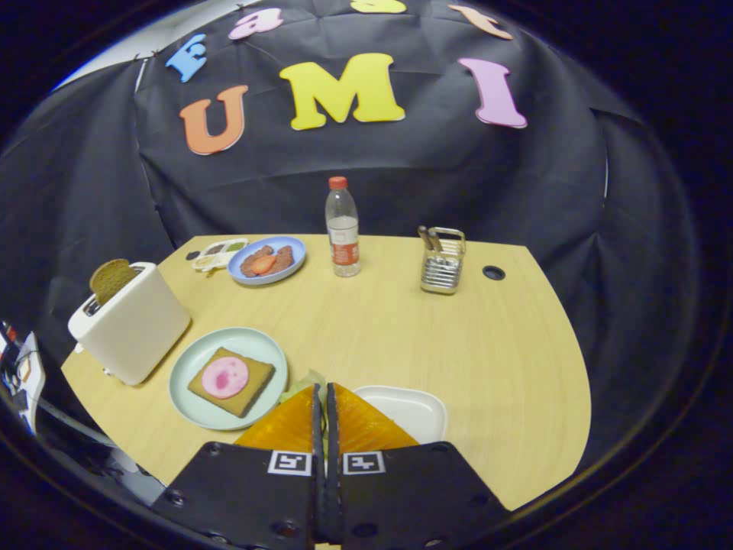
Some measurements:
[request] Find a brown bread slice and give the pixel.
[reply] x=240, y=389
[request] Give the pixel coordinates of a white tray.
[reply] x=411, y=408
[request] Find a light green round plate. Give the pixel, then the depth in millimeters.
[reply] x=194, y=367, 304 mm
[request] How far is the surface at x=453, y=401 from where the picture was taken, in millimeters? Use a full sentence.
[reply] The photo places the surface at x=453, y=401 at a depth of 265 mm.
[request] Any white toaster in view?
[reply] yes
